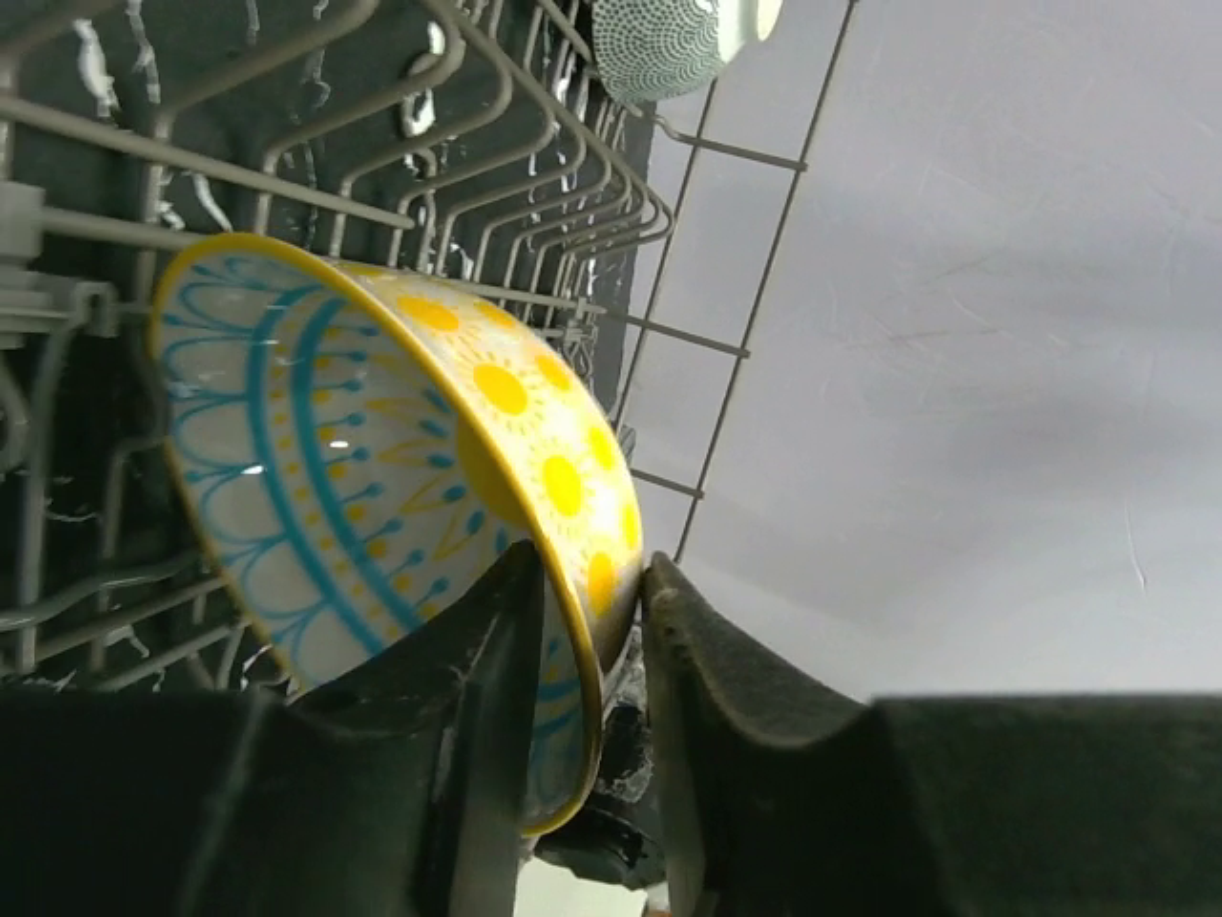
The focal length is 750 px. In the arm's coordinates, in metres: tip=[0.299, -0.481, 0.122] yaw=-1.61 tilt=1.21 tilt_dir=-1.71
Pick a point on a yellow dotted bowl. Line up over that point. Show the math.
Yellow dotted bowl: pixel (375, 428)
Spot straight below the gripper: (232, 433)
Gap right in the picture ≈ 0.016 m
Gap up in the picture ≈ -0.006 m
Picture right, in the arm's axes = (cos(yaw), sin(yaw)) = (cos(-1.61), sin(-1.61)) = (-0.039, -0.999)
Picture up, in the arm's axes = (-sin(yaw), cos(yaw)) = (0.999, -0.039)
Move = gap right · picture right + gap up · picture up = 0.016 · (-0.039, -0.999) + (-0.006) · (0.999, -0.039) = (-0.007, -0.016) m
New position = tip + move = (0.299, -0.481) + (-0.007, -0.016) = (0.292, -0.497) m
Distance to move = √((-0.007)² + (-0.016)²) = 0.017 m
Lined up already (within 0.02 m)? 0.017 < 0.02, so yes
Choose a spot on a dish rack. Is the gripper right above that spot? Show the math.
Dish rack: pixel (111, 600)
Spot straight below the gripper: (232, 433)
Gap right in the picture ≈ -0.039 m
Gap up in the picture ≈ -0.024 m
Picture right, in the arm's axes = (cos(yaw), sin(yaw)) = (cos(-1.61), sin(-1.61)) = (-0.039, -0.999)
Picture up, in the arm's axes = (-sin(yaw), cos(yaw)) = (0.999, -0.039)
Move = gap right · picture right + gap up · picture up = -0.039 · (-0.039, -0.999) + (-0.024) · (0.999, -0.039) = (-0.022, 0.040) m
New position = tip + move = (0.299, -0.481) + (-0.022, 0.040) = (0.277, -0.441) m
Distance to move = √((-0.022)² + 0.040²) = 0.046 m
Lined up (within 0.02 m)? 0.046 ≥ 0.02, so no
